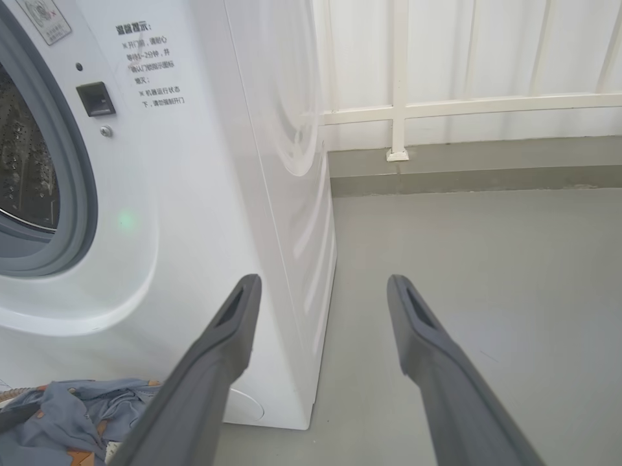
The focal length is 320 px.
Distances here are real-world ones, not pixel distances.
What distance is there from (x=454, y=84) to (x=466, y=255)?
1.761ft

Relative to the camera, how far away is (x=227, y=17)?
0.202 m

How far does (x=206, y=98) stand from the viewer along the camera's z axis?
18.9 centimetres

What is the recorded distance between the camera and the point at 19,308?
0.380 m

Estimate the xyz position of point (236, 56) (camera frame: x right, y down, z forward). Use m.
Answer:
(-0.051, -0.120, 0.216)

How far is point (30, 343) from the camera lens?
0.391 meters

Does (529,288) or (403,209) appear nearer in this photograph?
(529,288)

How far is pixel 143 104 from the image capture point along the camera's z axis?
7.68 inches

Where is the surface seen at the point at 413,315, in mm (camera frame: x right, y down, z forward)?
(28, 23, 88)

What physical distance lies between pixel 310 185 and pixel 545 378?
44.3 cm

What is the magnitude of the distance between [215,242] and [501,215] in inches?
31.95

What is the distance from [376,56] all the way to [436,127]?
1.016ft

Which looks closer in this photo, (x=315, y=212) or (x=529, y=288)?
(x=315, y=212)

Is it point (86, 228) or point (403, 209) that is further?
point (403, 209)

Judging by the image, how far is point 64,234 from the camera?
0.292m

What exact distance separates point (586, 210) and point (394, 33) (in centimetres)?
67.4

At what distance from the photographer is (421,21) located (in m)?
0.848

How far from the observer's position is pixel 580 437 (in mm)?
384

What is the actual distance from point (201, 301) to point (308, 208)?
0.200 metres

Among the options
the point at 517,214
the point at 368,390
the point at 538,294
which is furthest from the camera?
the point at 517,214

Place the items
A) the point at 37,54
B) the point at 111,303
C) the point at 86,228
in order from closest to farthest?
1. the point at 37,54
2. the point at 86,228
3. the point at 111,303

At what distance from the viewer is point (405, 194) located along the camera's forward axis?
3.237ft

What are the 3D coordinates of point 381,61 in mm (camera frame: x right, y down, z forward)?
(198, -486, 896)
